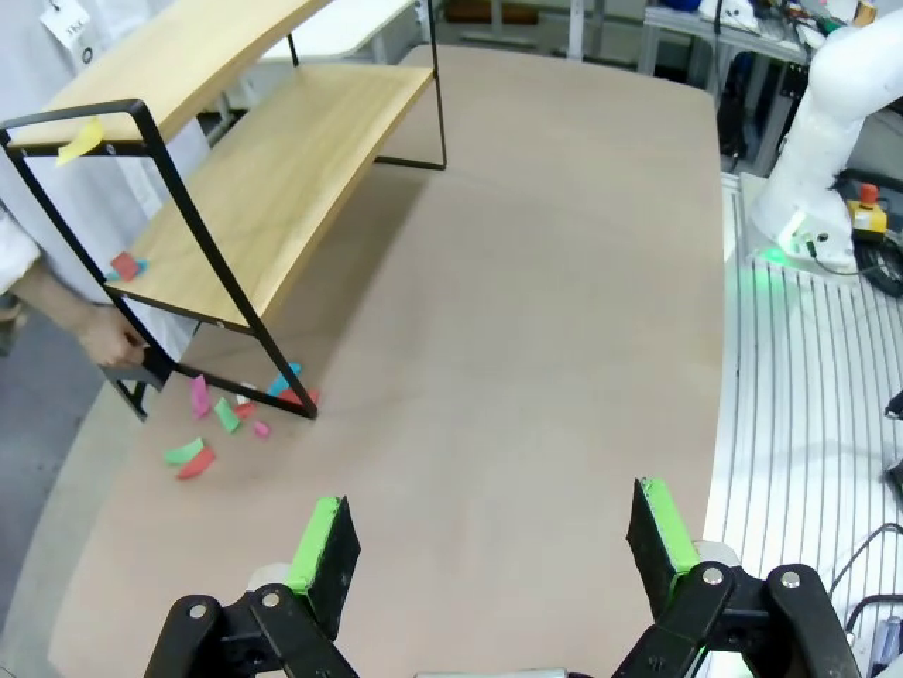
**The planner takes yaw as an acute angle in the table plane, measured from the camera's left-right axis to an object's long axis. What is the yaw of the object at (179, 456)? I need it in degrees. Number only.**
25

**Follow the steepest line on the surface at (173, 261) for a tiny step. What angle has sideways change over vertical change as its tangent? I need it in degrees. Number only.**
90

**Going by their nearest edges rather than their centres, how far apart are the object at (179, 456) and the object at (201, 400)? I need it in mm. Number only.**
30

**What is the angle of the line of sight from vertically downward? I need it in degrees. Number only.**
33

